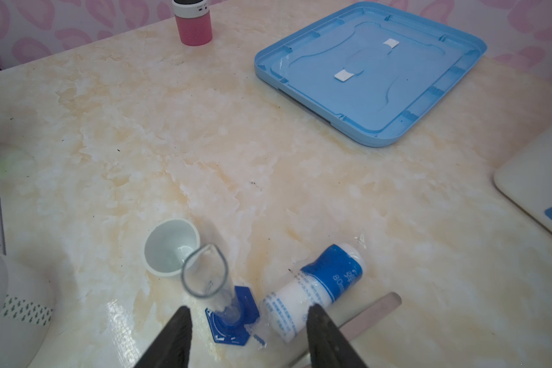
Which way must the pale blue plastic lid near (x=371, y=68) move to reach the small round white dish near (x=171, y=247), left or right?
left
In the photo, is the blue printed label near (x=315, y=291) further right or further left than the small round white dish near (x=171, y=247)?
right
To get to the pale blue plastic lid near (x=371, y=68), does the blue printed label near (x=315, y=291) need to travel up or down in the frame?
up
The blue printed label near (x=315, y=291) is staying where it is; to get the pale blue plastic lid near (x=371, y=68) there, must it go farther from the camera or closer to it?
closer
